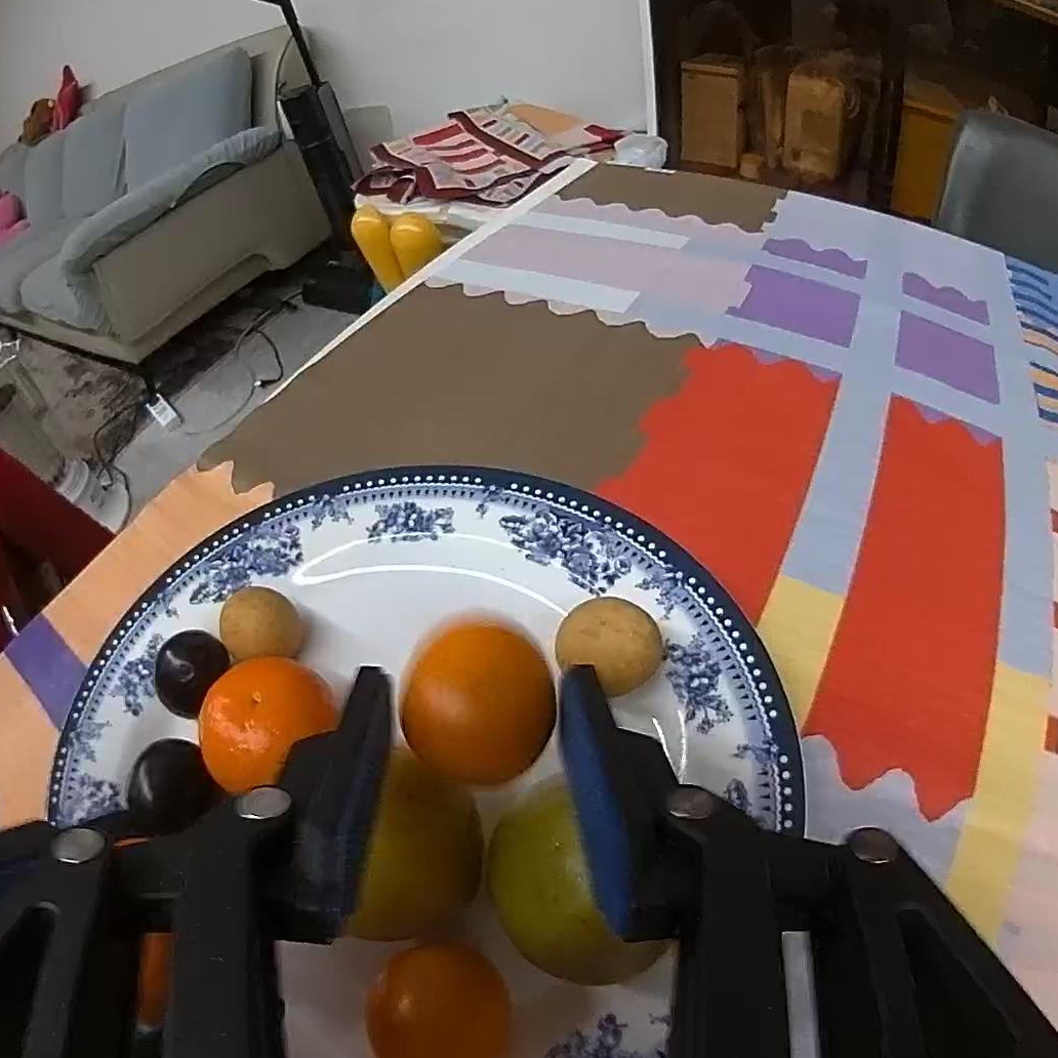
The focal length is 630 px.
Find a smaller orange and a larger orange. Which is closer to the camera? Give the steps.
Smaller orange: pixel (269, 703), depth ≈ 14.4 cm
Larger orange: pixel (479, 698), depth ≈ 10.9 cm
Comparison: 10.9 < 14.4
Closer: larger orange
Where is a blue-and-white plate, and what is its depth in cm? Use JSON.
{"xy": [376, 555], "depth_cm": 20.9}
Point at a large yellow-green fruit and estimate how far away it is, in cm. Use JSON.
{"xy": [554, 921], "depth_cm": 9.8}
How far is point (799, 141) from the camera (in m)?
0.898
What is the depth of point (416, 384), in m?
0.283
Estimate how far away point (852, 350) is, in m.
0.262
